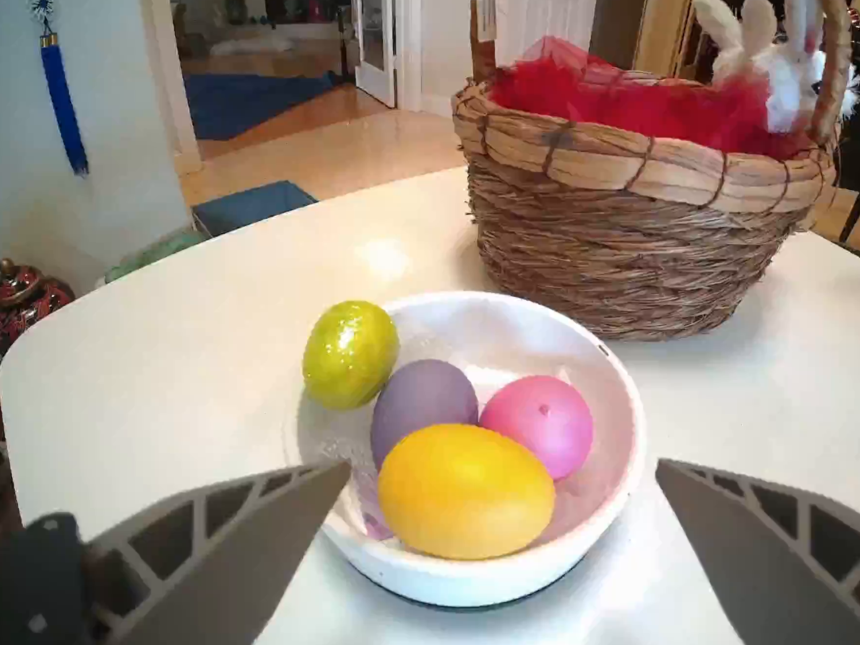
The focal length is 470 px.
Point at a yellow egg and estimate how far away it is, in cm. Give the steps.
Location: (461, 492)
Edges: (378, 491), (554, 491)
Size in the image = 554 − 378 = 176 px
Real size ≈ 5.3 cm
Depth = focal length × real size / size in the image = 470 × 5.3 / 176 = 14.2 cm
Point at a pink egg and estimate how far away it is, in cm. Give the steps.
Location: (539, 411)
Edges: (501, 388), (588, 451)
Size in the image = √((588 − 501)² + (451 − 388)²) = 107 px
Real size ≈ 3.8 cm
Depth = focal length × real size / size in the image = 470 × 3.8 / 107 = 16.7 cm
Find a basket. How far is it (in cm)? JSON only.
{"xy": [643, 236], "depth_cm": 23.8}
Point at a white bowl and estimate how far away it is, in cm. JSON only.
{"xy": [500, 337], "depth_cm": 24.0}
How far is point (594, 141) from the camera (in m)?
0.21
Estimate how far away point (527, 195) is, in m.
0.25
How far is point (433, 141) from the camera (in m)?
2.87
